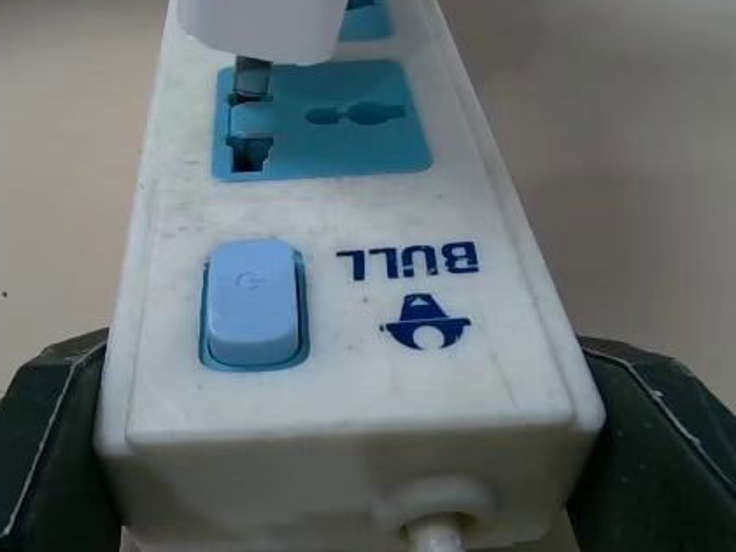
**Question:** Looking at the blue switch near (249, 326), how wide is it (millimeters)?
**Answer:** about 11 mm

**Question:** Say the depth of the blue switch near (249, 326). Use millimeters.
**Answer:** about 77 mm

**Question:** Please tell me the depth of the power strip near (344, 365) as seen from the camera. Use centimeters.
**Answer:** about 7.7 cm

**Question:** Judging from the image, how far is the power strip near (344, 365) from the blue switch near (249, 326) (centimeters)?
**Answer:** about 1.1 cm

